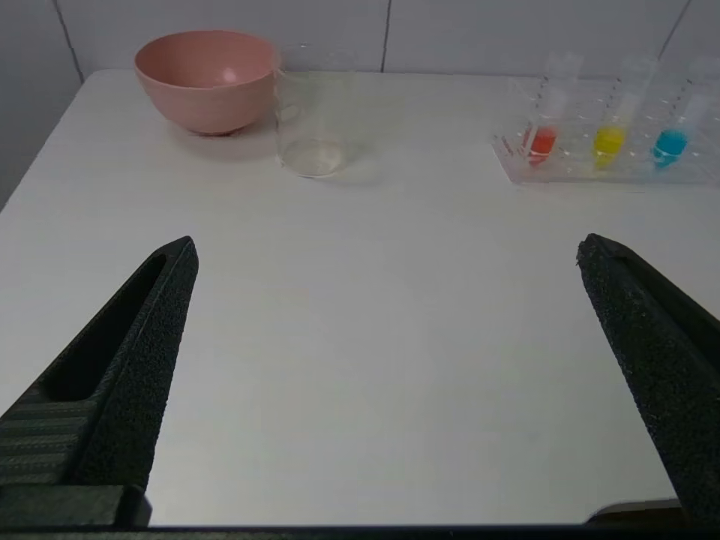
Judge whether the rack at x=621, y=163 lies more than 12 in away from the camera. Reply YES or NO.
YES.

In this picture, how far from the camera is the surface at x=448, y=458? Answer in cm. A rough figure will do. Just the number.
30

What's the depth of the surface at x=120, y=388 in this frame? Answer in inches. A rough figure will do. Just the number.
3

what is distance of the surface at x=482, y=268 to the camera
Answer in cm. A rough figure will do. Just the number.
42

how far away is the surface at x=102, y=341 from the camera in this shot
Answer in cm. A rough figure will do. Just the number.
8

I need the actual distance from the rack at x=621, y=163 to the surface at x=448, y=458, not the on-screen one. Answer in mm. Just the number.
397

